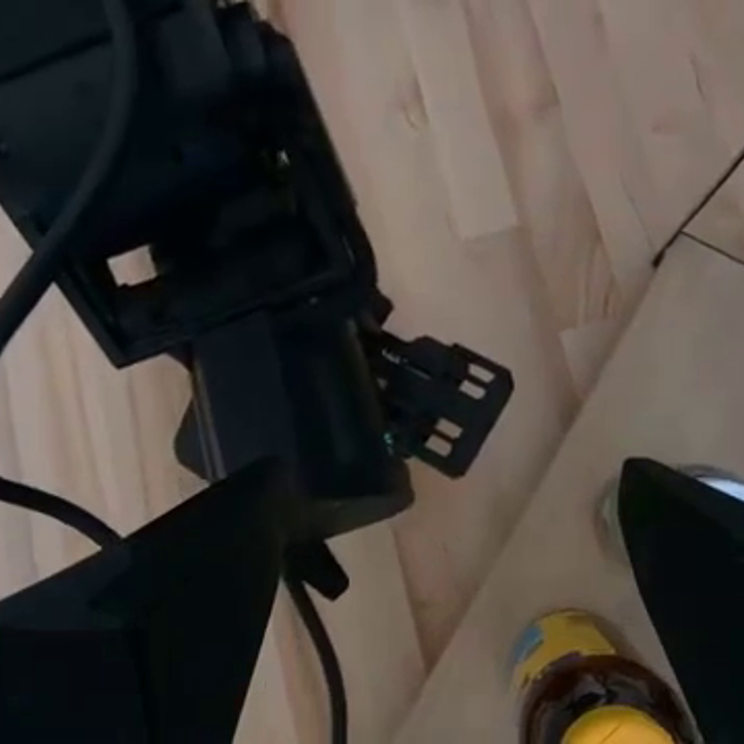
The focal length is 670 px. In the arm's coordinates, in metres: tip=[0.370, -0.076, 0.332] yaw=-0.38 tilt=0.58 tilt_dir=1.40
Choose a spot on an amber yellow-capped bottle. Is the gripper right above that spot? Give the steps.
Amber yellow-capped bottle: at (594, 699)
Going straight down, the gripper lands at: (493, 519)
Gap right in the image ≈ 0.040 m
Gap up in the image ≈ -0.073 m
Image right, in the arm's axes = (cos(yaw), sin(yaw)) = (cos(-0.38), sin(-0.38)) = (0.929, -0.371)
Image up, in the arm's axes = (-sin(yaw), cos(yaw)) = (0.371, 0.929)
Move = gap right × image right + gap up × image up = 0.040 × (0.929, -0.371) + (-0.073) × (0.371, 0.929) = (0.010, -0.083) m
New position = tip + move = (0.370, -0.076) + (0.010, -0.083) = (0.380, -0.159) m
Length of the move = √(0.010² + (-0.083)²) = 0.084 m
Lined up (within 0.02 m)? 0.084 ≥ 0.02, so no
